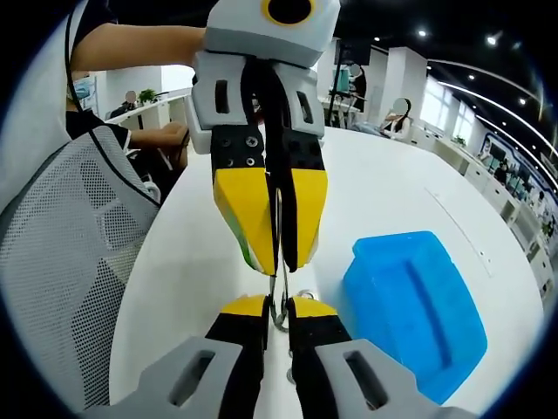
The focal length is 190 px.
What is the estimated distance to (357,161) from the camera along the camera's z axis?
430 millimetres

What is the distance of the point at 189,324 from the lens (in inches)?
4.88

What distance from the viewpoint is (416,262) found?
178 mm

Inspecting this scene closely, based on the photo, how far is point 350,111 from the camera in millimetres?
1986

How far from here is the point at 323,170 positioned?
3.51 inches

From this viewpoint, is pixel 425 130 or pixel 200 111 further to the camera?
pixel 425 130

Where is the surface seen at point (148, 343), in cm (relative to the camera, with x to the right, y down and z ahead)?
(-11.5, 11.3, 9.8)

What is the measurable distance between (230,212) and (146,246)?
18.1cm

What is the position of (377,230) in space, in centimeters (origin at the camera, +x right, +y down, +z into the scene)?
(13.8, 2.4, 23.6)

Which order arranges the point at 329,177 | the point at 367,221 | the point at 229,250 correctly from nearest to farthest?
the point at 229,250 → the point at 367,221 → the point at 329,177

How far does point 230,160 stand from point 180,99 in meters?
4.226

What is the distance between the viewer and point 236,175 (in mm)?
72

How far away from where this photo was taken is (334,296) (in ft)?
0.526

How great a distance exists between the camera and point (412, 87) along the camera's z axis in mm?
2580

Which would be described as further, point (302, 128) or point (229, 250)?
point (229, 250)

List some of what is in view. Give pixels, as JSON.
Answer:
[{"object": "tweezers", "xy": [284, 284]}]

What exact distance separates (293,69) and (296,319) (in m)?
0.147

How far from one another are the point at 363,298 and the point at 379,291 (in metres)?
0.024
